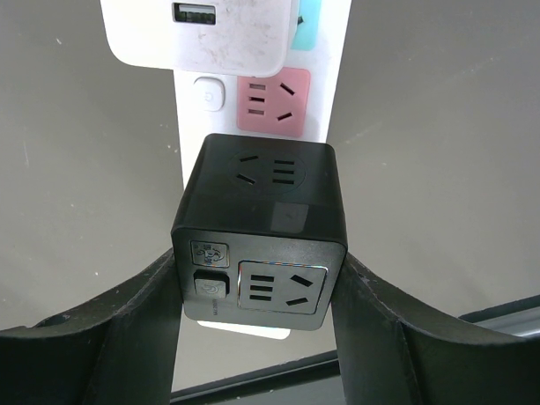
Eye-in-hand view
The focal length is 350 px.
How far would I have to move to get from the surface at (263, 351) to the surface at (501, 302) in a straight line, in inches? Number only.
8.6

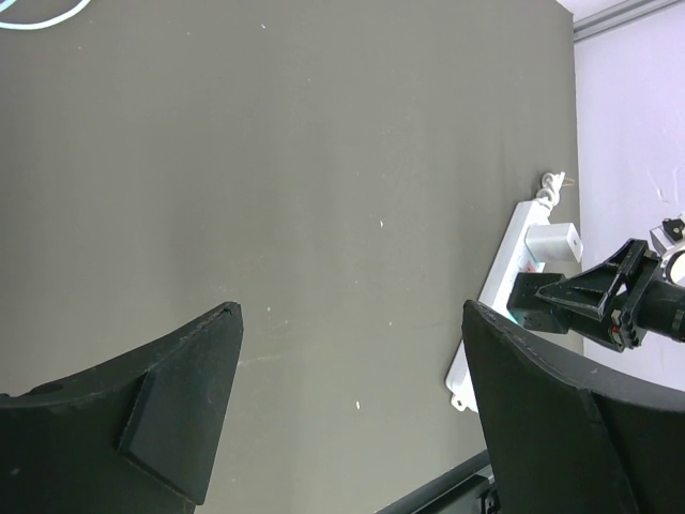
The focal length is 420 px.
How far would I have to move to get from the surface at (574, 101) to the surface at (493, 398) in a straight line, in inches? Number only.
32.3

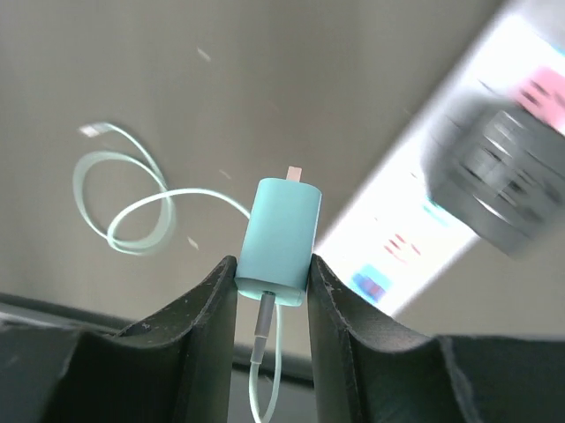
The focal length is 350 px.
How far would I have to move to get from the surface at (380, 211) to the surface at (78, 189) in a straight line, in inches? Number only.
13.9

